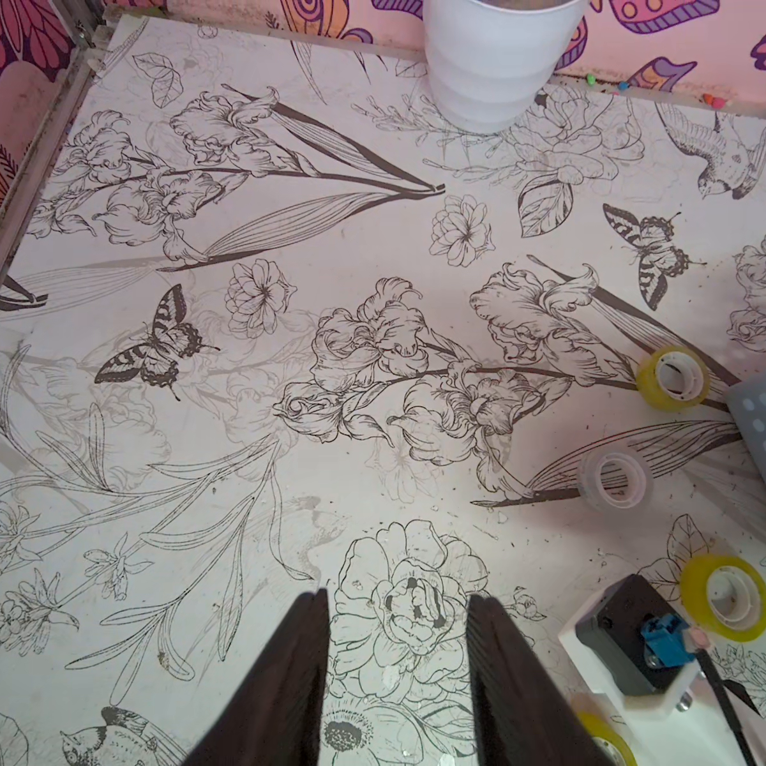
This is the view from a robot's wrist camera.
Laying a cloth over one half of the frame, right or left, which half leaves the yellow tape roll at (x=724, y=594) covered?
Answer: Right.
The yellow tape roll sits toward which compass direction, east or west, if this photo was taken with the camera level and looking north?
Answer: East.
